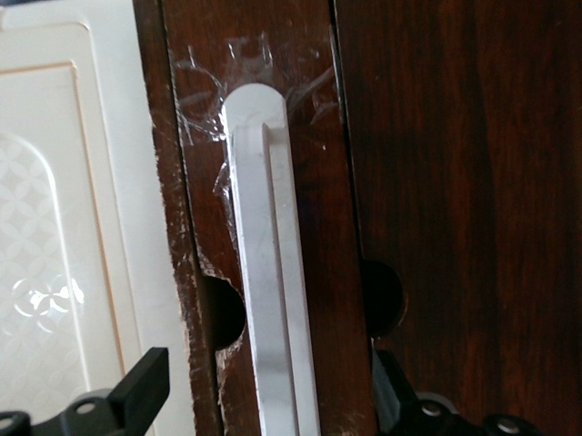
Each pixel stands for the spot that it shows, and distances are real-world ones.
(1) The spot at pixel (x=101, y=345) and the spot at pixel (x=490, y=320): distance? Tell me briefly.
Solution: Roughly 0.214 m.
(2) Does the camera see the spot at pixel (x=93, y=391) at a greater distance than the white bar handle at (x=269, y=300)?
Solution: yes
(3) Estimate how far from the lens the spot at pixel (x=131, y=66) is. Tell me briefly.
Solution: About 0.183 m from the camera.
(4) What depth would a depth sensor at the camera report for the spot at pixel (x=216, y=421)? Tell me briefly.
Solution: Around 0.194 m.
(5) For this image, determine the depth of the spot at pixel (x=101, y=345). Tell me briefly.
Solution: About 0.201 m from the camera.
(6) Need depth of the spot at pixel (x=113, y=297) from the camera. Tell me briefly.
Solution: 0.197 m.
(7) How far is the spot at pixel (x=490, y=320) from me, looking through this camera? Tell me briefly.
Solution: 0.181 m from the camera.
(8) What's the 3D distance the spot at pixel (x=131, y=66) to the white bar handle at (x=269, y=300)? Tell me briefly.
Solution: Roughly 0.140 m in a straight line.
